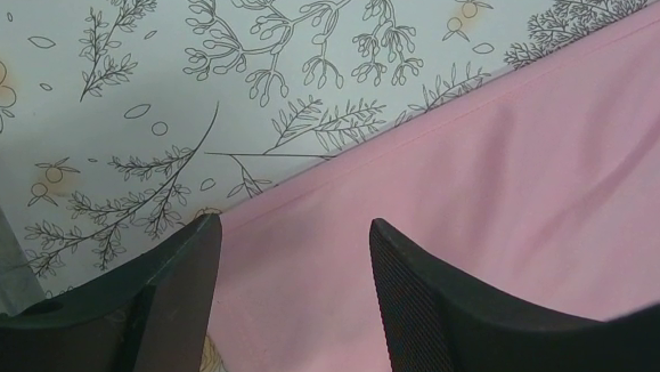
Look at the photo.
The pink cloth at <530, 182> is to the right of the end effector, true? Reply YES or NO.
YES.
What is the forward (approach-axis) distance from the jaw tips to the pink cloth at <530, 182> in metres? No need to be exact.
0.04 m.
